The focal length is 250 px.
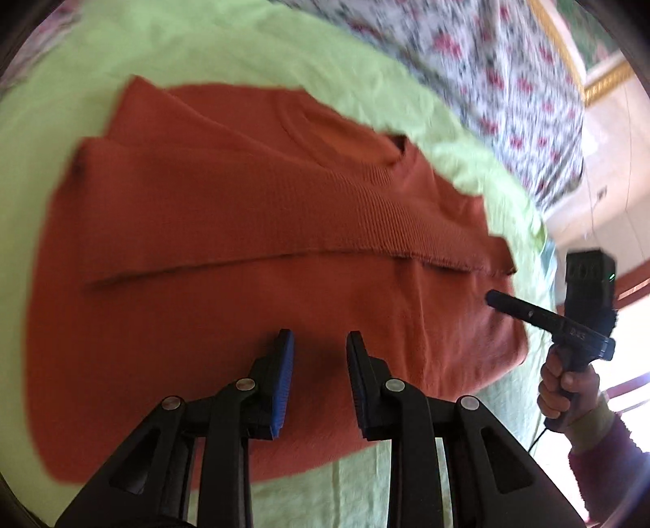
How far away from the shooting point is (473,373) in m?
0.19

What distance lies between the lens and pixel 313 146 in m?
0.20

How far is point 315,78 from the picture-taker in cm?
21.8

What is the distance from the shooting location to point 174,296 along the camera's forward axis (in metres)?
0.11

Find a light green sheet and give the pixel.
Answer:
(252, 49)

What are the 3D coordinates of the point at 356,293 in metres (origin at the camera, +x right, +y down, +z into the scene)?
(0.023, 0.013, 0.155)

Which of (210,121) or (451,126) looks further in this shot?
(451,126)

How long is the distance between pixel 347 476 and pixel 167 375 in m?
0.13

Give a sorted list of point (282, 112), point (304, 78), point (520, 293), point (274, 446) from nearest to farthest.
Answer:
point (274, 446) → point (282, 112) → point (304, 78) → point (520, 293)

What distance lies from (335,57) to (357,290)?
27.6 cm

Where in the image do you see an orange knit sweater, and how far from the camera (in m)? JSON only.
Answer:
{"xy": [228, 228], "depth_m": 0.124}

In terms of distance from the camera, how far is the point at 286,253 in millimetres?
140

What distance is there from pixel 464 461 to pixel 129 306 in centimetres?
14.8

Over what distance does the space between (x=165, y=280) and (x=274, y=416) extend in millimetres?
84

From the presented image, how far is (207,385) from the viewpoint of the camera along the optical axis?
0.10m

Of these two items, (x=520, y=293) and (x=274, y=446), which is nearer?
(x=274, y=446)

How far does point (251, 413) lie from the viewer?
70mm

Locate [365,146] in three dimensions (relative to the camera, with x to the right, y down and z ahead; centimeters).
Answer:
(4.8, -13.5, 24.2)

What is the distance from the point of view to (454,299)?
0.21 meters
